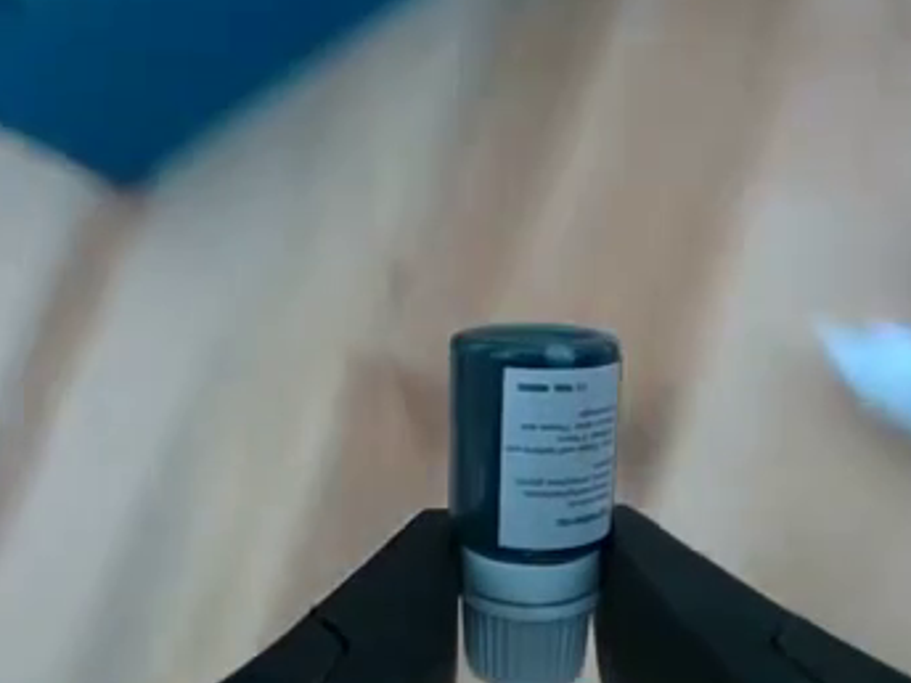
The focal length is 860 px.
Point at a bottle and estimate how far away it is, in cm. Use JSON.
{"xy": [538, 374], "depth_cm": 8.8}
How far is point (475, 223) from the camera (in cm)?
21.5
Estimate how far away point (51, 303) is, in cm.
26.8
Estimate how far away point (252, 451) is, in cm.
22.0
